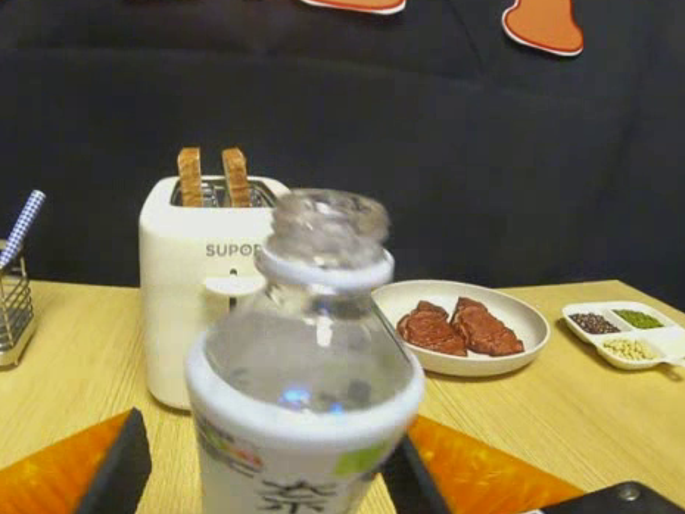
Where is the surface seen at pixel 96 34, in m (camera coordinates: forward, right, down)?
(0.454, -0.280, -0.298)

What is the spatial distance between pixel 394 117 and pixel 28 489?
582 millimetres

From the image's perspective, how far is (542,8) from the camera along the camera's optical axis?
1.936 ft

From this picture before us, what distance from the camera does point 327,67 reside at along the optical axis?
0.539 m

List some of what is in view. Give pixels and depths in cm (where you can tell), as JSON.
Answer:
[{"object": "small divided dish", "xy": [634, 335], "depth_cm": 43.3}, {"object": "white toaster", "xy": [193, 298], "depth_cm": 26.4}, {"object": "clear plastic bottle", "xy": [295, 410]}]

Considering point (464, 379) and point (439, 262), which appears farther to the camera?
point (439, 262)

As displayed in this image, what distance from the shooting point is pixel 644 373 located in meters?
0.383

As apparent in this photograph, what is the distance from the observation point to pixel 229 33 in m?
0.495

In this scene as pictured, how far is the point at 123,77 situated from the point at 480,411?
0.532 m

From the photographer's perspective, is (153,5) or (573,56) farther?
(573,56)

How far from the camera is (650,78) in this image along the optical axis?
0.684 m

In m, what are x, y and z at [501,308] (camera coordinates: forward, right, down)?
(0.487, 0.168, 0.063)

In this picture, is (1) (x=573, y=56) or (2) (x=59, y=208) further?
(1) (x=573, y=56)

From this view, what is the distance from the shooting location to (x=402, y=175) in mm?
614

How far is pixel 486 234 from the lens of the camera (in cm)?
68.1

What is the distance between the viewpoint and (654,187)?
0.760m

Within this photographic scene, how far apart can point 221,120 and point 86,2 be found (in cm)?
24.4

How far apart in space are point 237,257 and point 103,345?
173 millimetres
